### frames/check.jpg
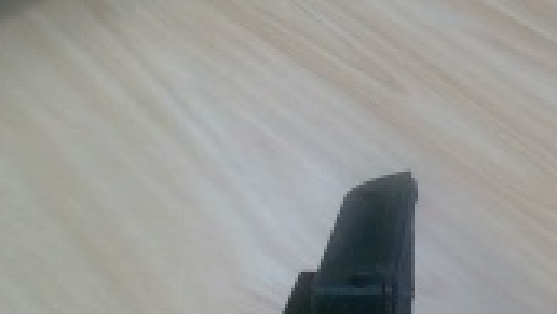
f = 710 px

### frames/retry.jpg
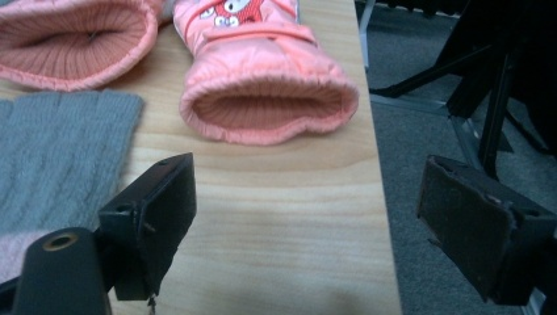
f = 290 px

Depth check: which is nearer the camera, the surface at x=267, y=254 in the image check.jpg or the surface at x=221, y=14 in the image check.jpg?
surface at x=267, y=254 in the image check.jpg

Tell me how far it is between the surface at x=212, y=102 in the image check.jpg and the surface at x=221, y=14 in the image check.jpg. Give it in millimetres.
53

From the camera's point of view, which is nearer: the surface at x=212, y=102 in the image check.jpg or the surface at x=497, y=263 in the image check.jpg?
surface at x=497, y=263 in the image check.jpg

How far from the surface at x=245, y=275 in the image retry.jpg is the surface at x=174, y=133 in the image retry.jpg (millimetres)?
96

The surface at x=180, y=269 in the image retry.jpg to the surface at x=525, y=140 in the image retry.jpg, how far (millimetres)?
1451

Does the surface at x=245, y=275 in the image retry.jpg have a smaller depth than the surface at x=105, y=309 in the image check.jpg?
Yes.

